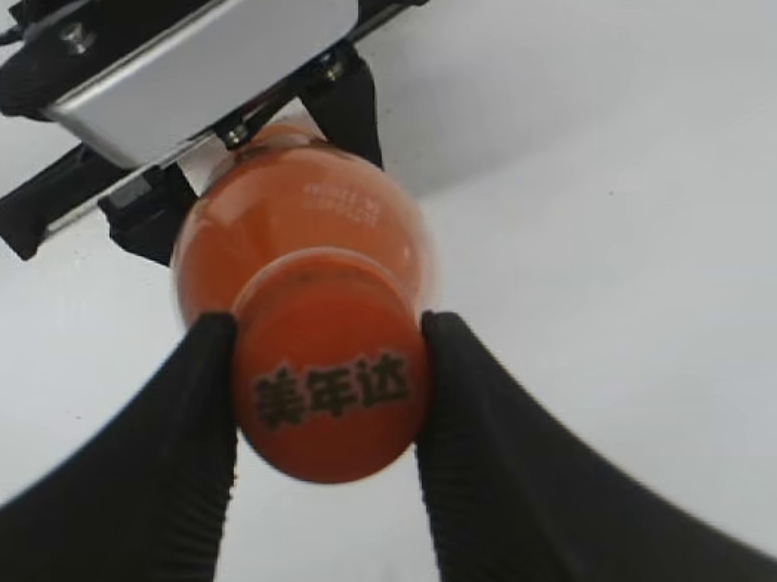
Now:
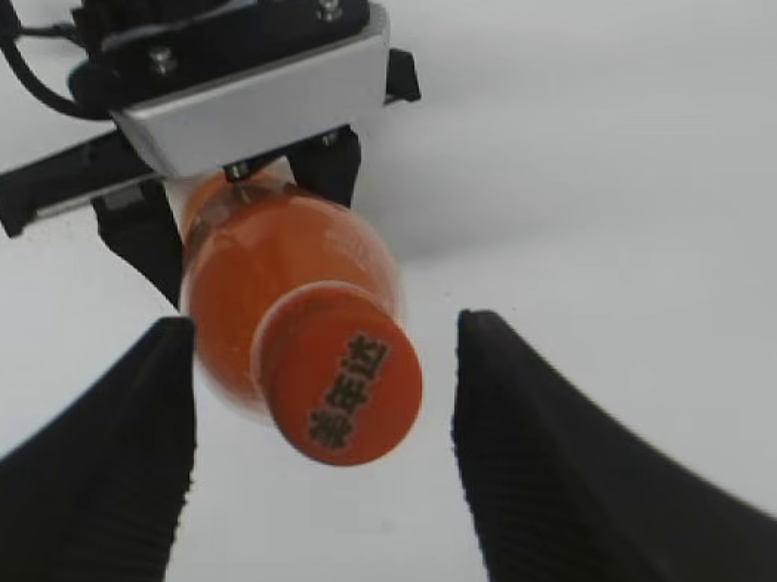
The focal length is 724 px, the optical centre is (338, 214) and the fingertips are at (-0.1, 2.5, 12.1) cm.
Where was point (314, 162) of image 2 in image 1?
[319, 103]
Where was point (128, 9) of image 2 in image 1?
out of view
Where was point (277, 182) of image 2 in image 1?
[284, 136]
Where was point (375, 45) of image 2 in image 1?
out of view
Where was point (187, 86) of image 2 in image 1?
[114, 61]
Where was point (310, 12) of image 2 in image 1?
out of view
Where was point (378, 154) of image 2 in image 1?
[407, 71]
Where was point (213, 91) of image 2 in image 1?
[143, 58]
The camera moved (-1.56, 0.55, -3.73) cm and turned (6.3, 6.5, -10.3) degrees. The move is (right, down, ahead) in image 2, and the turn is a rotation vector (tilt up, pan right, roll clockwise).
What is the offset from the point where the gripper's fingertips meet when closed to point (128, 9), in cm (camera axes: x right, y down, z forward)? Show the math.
Same point in image 1: out of view, so can't triangulate
Estimated depth ≈ 20.9 cm
Right of the camera = (x − centre x) × depth / focal length = (128 − 338) × 20.9 / 724 = -6.1 cm
Down from the camera = (y − centre y) × depth / focal length = (9 − 214) × 20.9 / 724 = -5.9 cm
From the fingertips = (right, down, depth) − fingertips = (-6.1, -5.9, 20.9) − (-0.1, 2.5, 12.1) = (-6.0, -8.4, 8.8) cm
Between the fingers? no
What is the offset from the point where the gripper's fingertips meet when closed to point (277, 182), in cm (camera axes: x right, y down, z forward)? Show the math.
Same point in image 1: (284, 136)
Lens distortion: small
Without the rotation = (284, 136) rotated by (-6.3, -6.5, 10.3) degrees = (209, 199)
Parallax in x = 209 − 277 = -68 px
Pixels from centre = 209 − 338 = -129 px
Depth = (focal length × move right − pixels from centre × move ahead) / parallax = (724 × (-1.56) − (-129) × (-3.73)) / (-68) = (-1129.44 − 481.17) / (-68) = -1610.61 / (-68) = 23.7 cm
Right of the camera = (x − centre x) × depth / focal length = (277 − 338) × 23.7 / 724 = -2.0 cm
Down from the camera = (y − centre y) × depth / focal length = (182 − 214) × 23.7 / 724 = -1.0 cm
From the fingertips = (right, down, depth) − fingertips = (-2.0, -1.0, 23.7) − (-0.1, 2.5, 12.1) = (-1.9, -3.5, 11.6) cm
Between the fingers? no
